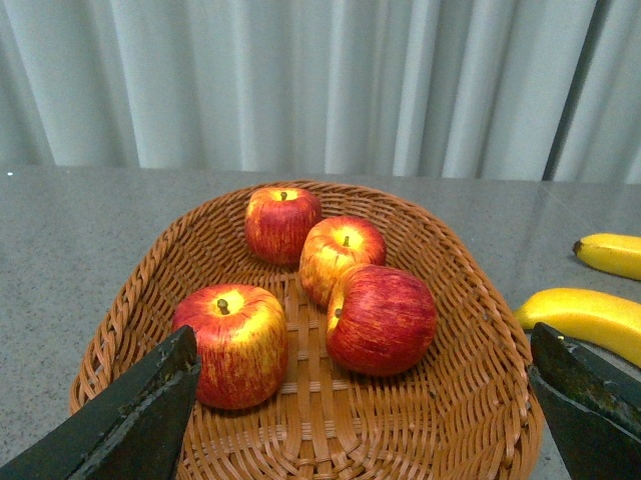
| deeper object, pixel x=45, y=153 vs pixel x=291, y=333 | pixel x=45, y=153 |
| camera-to-pixel x=106, y=99 distance (millimetres) | 629 |
| pixel x=606, y=340 vs pixel x=17, y=32 closest | pixel x=606, y=340 |
| depth of pixel x=30, y=315 (millimetres) | 330 |
